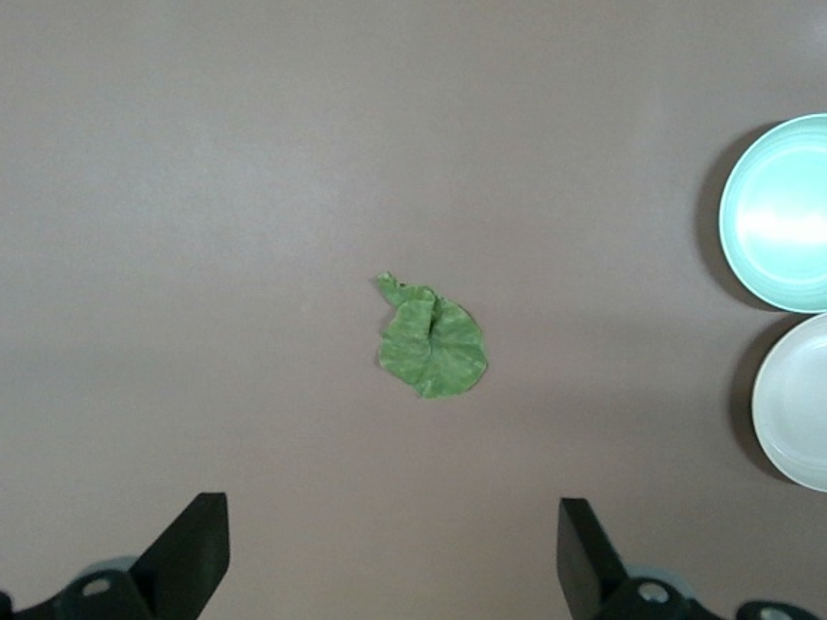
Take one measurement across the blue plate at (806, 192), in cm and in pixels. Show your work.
Physical span ~ 19.9 cm
Edges: (803, 116), (803, 311)
Apparent span = 311 - 116 = 195 px
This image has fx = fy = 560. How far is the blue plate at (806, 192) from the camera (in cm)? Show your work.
Depth = focal length * physical span / apparent span = 560 * 19.9 / 195 = 57.1 cm
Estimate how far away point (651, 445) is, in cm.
61.3
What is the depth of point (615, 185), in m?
0.584
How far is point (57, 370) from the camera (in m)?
0.611
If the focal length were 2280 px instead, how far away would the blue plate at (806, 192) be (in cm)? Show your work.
Depth = focal length * physical span / apparent span = 2280 * 19.9 / 195 = 232.7 cm
